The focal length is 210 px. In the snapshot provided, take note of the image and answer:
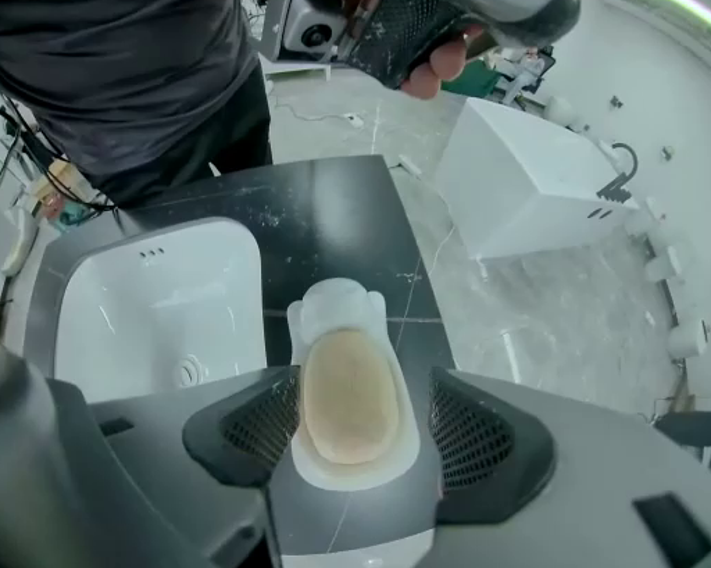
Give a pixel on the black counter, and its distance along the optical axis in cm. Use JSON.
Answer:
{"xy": [318, 211], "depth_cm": 24.8}

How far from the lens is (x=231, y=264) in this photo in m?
0.228

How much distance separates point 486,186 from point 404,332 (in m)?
1.031

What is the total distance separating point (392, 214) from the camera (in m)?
0.253

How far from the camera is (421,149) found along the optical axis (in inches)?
53.34

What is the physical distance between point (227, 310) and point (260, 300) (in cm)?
4.4

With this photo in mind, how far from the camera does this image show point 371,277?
0.222m

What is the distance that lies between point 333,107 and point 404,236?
1942mm

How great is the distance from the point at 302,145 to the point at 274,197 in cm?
137.9

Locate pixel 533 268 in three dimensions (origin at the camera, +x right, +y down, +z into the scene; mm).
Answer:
(1167, -81, 1121)

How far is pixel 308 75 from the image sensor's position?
1714 millimetres

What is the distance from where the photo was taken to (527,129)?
76.1cm

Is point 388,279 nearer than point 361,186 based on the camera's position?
Yes

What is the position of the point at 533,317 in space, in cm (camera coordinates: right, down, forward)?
(104.8, 21.6, 101.2)

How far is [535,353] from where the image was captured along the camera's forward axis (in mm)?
941

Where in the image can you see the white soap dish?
[332,308]

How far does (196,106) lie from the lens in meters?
0.192

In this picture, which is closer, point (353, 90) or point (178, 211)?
point (178, 211)
